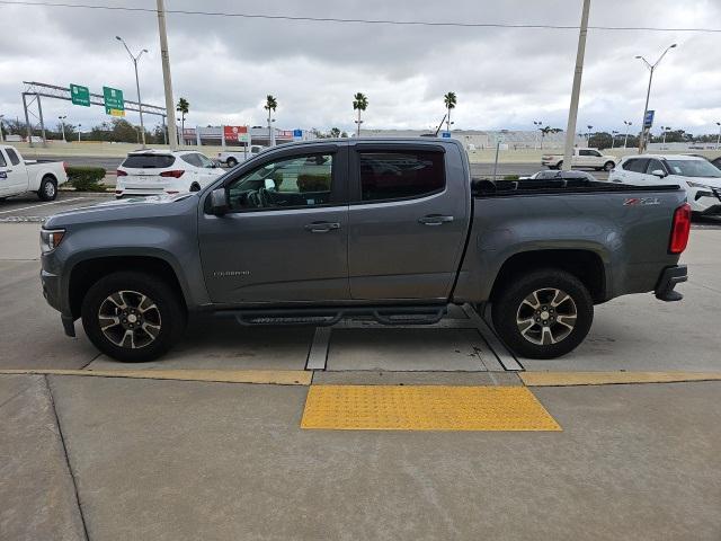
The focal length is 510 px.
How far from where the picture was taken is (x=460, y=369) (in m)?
4.29

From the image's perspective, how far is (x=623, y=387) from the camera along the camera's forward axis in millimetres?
3945

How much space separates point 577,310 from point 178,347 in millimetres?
3569

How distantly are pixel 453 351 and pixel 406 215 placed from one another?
1372mm

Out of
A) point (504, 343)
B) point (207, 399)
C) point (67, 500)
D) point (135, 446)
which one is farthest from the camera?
point (504, 343)

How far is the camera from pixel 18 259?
27.3ft

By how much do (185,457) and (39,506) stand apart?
722mm

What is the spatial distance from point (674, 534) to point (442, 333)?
291 cm

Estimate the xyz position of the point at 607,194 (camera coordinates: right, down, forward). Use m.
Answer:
(2.01, -0.62, 4.19)

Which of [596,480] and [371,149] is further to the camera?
[371,149]

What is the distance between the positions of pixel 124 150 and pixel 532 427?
264 ft

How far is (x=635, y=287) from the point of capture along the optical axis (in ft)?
14.3

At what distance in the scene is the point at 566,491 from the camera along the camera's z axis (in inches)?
106

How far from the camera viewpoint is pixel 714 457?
3010 mm

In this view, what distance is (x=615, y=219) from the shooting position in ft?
13.8

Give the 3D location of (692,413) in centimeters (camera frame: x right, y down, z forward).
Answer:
(227, 98, 353)

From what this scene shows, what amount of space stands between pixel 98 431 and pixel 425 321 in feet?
8.25

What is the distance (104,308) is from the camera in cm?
427

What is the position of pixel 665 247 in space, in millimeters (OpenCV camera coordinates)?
(2523, -191, 4262)

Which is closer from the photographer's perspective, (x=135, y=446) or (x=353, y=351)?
(x=135, y=446)

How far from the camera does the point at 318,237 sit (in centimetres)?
416

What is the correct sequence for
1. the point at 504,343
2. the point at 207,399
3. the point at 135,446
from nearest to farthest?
the point at 135,446 → the point at 207,399 → the point at 504,343
